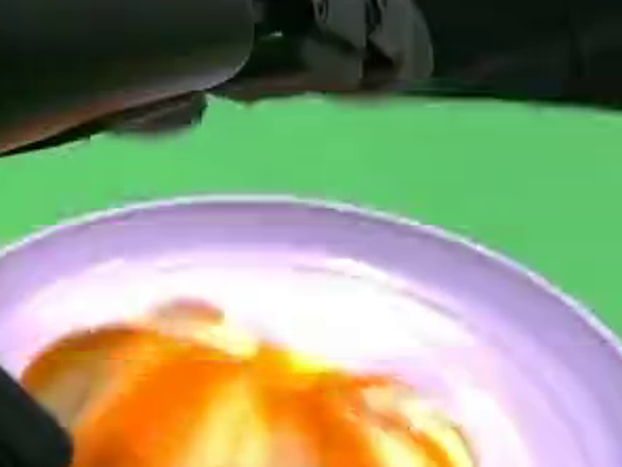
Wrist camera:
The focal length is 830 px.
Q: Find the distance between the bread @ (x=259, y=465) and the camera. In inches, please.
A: 6.0
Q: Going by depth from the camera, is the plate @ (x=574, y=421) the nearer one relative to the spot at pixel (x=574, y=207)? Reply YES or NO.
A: YES
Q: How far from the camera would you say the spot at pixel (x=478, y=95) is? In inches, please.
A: 38.7
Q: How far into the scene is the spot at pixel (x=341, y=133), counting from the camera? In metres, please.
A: 0.463
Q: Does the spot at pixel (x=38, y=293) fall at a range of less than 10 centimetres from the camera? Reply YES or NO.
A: NO
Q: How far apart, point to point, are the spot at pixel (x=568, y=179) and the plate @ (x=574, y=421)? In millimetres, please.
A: 226
